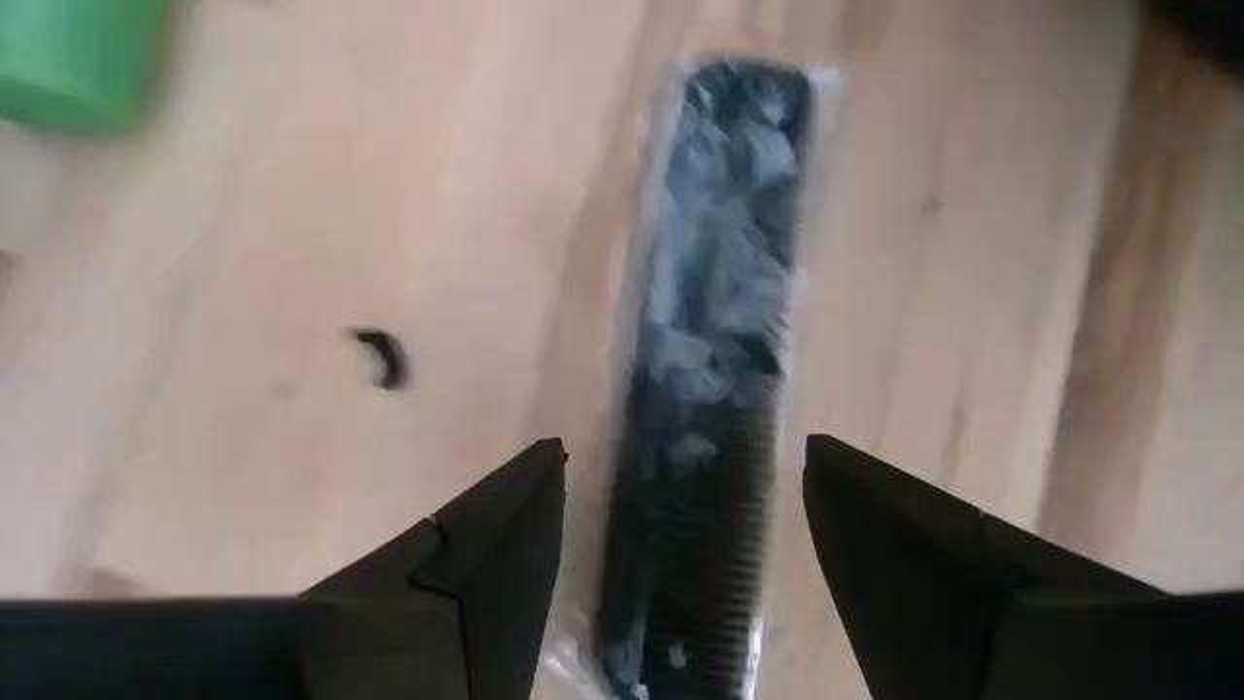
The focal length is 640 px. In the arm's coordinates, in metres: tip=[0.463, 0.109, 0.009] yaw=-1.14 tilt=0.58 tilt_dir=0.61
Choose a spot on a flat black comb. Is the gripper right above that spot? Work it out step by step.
Flat black comb: at (700, 331)
Spot straight below the gripper: (697, 463)
Gap right in the image ≈ 0.000 m
Gap up in the image ≈ 0.024 m
Image right, in the arm's axes = (cos(yaw), sin(yaw)) = (cos(-1.14), sin(-1.14)) = (0.418, -0.909)
Image up, in the arm's axes = (-sin(yaw), cos(yaw)) = (0.909, 0.418)
Move = gap right × image right + gap up × image up = 0.000 × (0.418, -0.909) + 0.024 × (0.909, 0.418) = (0.022, 0.010) m
New position = tip + move = (0.463, 0.109) + (0.022, 0.010) = (0.485, 0.119) m
Distance to move = √(0.022² + 0.010²) = 0.024 m
Lined up (within 0.02 m)? 0.024 ≥ 0.02, so no
